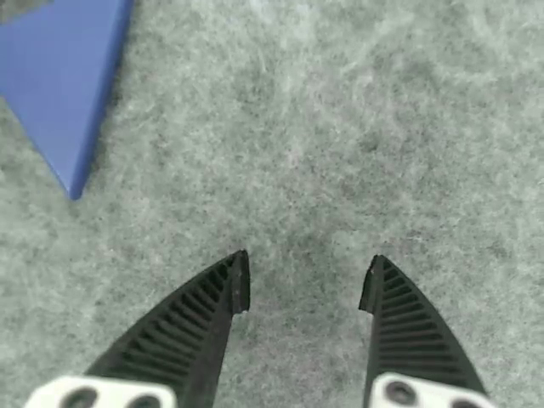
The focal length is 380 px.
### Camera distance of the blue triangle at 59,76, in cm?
11 centimetres.

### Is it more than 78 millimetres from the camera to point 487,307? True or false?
True.

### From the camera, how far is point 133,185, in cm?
12 centimetres.

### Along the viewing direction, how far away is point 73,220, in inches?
5 inches.

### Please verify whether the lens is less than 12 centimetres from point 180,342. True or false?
True.

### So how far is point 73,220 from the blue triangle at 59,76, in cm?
4 centimetres.

